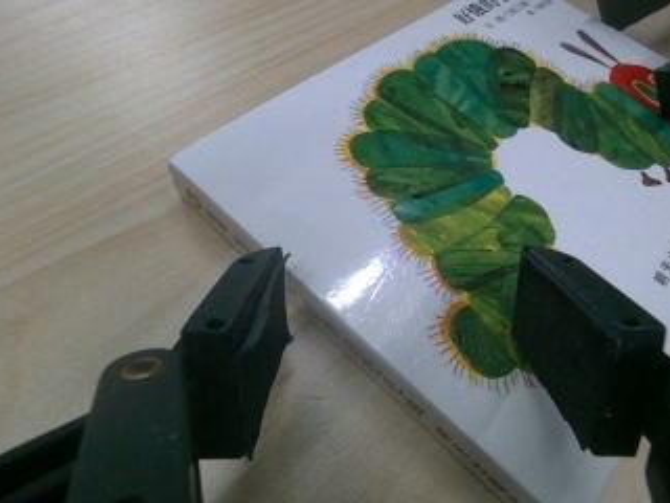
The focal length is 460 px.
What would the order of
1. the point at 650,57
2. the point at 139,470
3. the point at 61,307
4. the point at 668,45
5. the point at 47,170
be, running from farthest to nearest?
the point at 668,45 → the point at 650,57 → the point at 47,170 → the point at 61,307 → the point at 139,470

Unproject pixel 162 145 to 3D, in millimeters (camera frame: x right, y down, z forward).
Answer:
(-55, -34, 148)

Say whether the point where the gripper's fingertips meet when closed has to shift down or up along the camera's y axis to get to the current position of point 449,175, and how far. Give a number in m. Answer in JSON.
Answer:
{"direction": "up", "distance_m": 0.028}

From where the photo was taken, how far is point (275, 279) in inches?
3.45

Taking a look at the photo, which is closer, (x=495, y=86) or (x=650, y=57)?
(x=495, y=86)

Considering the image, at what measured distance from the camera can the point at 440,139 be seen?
0.432ft

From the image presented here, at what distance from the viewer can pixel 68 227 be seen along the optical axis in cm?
13.0

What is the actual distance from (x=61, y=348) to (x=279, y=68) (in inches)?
4.65

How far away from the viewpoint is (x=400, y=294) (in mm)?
96

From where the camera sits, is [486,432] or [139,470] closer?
[139,470]

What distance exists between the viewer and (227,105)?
0.159m

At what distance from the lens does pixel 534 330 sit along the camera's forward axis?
84mm

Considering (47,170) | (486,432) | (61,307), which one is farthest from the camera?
(47,170)

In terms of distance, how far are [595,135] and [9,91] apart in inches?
7.65

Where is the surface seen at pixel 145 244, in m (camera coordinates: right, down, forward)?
(-0.053, -0.002, 0.130)

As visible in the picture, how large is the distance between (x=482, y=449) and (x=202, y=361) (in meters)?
0.054

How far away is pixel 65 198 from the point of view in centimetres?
13.5

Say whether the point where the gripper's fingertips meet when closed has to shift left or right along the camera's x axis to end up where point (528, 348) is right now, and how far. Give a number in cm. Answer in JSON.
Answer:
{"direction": "right", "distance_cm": 2.2}

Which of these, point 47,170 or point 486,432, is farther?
point 47,170

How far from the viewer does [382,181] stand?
0.379 ft

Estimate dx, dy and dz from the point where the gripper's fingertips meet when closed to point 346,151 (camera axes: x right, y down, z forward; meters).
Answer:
(-0.012, -0.034, 0.008)

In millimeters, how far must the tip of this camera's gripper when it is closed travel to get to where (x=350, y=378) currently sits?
27

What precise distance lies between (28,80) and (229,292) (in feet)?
0.435

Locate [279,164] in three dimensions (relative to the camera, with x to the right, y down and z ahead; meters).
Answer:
(-0.014, -0.022, 0.115)

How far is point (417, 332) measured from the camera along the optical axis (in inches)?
3.65

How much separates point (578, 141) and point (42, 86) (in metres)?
0.178

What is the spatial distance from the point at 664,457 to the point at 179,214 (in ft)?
0.409
